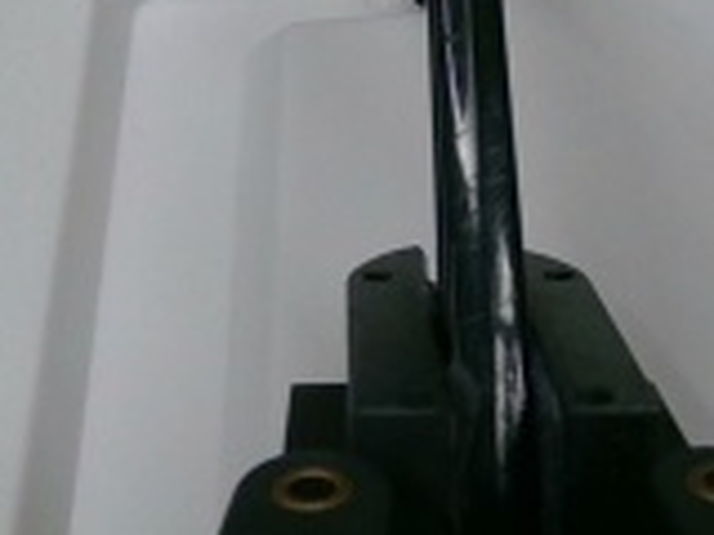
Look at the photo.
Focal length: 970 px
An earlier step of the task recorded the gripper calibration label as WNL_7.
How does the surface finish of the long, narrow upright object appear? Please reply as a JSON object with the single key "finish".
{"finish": "glossy, with pale reflective streaks"}
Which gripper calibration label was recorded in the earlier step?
WNL_7
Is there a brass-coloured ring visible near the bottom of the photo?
Yes, there is.
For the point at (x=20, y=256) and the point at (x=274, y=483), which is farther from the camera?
point at (x=20, y=256)
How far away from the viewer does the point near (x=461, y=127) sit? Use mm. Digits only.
90
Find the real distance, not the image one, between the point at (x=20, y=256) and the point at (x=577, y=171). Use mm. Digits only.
99
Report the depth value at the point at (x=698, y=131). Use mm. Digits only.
162
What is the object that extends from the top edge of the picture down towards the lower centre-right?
A glossy black rod
